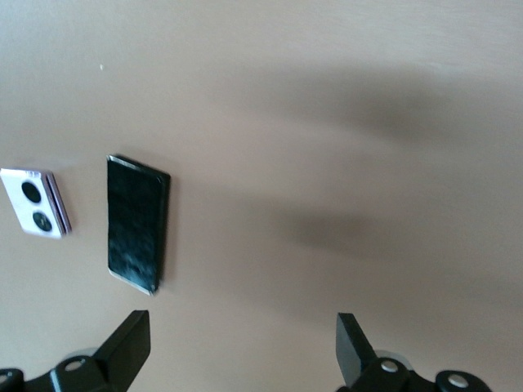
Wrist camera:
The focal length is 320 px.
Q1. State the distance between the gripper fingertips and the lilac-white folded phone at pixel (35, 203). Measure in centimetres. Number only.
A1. 35.7

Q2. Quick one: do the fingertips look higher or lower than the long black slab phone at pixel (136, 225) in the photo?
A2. lower

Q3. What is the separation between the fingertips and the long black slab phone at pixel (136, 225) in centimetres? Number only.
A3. 22.4

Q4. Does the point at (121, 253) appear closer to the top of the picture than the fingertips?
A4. yes

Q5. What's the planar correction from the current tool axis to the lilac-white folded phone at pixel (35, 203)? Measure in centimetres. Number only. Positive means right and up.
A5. [-27.3, 3.7]

